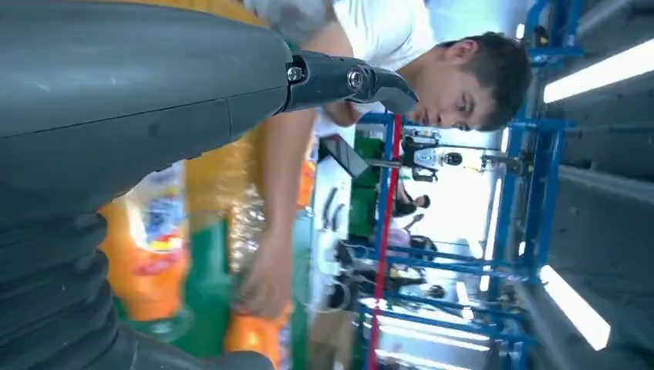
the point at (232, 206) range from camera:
505 mm
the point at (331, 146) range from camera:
915 mm
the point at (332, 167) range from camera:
1019 mm
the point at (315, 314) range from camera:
949 mm
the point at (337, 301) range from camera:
1045 mm
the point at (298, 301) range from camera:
814 mm
